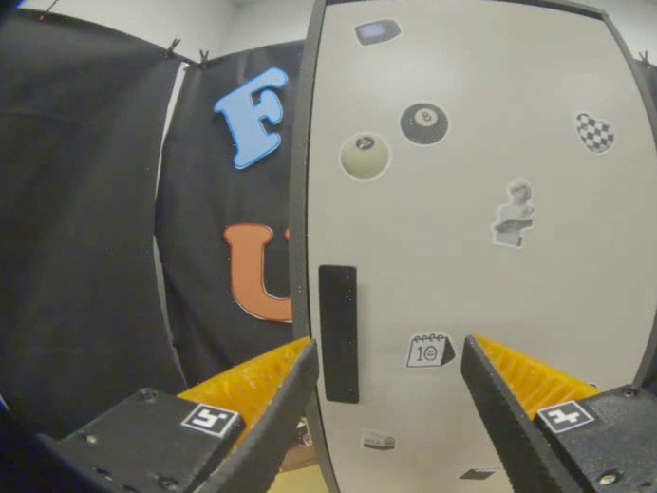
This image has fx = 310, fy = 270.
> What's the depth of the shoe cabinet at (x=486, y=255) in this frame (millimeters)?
Roughly 240 mm.
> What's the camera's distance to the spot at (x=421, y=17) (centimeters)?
It's roughly 24.4 cm from the lens.
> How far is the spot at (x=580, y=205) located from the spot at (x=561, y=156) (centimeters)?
The distance is about 5.7 cm.
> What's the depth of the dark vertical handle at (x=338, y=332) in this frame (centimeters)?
The depth is 28.3 cm.
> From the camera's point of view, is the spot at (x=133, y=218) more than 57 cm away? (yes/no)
Yes
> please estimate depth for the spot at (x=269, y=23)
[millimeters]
Close to 1236 mm.
